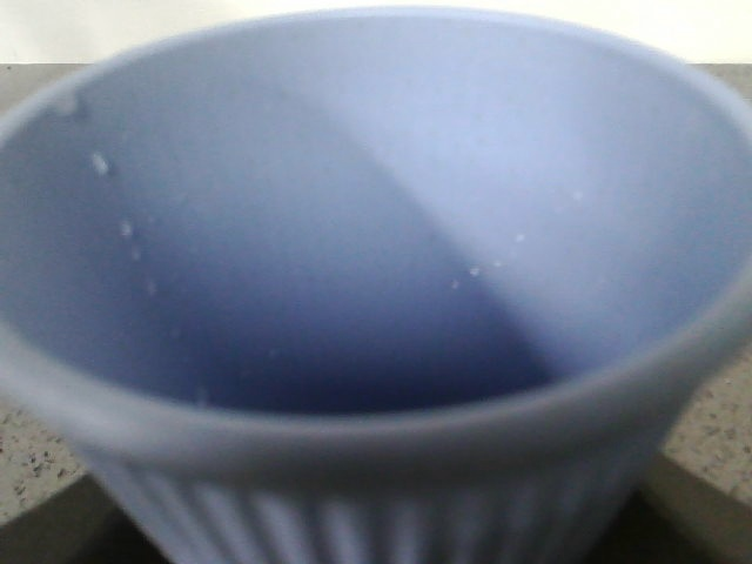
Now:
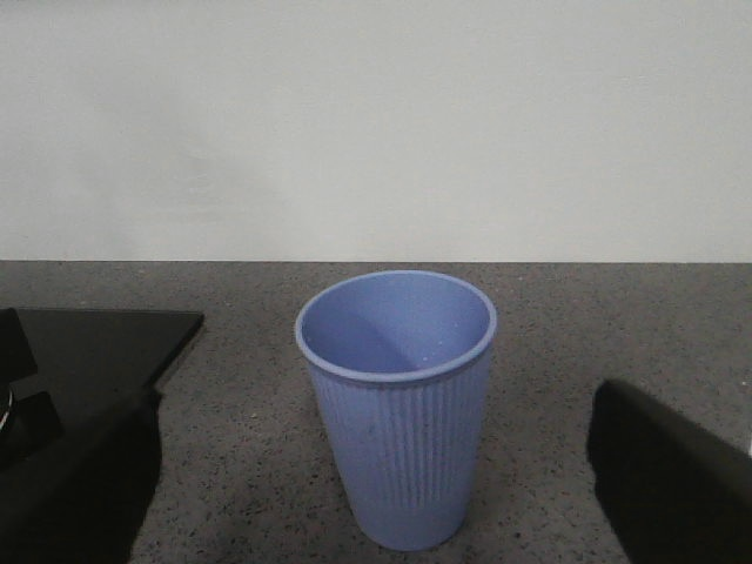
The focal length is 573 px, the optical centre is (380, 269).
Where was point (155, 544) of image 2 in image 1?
out of view
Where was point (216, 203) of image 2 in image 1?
out of view
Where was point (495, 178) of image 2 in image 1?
out of view
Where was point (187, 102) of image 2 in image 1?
out of view
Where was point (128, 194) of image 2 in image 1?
out of view
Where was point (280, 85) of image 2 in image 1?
out of view
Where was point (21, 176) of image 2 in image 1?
out of view
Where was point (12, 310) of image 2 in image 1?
out of view
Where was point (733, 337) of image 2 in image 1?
out of view
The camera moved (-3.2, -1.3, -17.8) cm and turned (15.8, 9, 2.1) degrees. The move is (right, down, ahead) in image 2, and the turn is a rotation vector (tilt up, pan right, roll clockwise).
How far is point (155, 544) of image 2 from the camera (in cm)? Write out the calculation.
In image 1: out of view, so can't triangulate
Depth ≈ 27.3 cm
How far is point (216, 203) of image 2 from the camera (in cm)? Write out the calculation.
In image 1: out of view, so can't triangulate
Depth ≈ 52.7 cm
